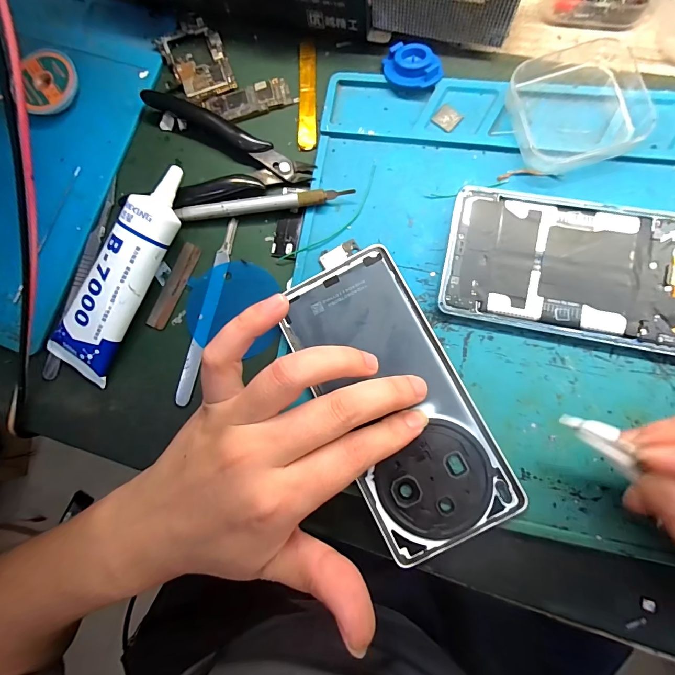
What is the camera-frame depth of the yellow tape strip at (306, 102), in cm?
23.3
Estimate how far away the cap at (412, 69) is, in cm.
21.9
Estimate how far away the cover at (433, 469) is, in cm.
20.1
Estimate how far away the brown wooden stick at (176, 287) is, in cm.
22.8
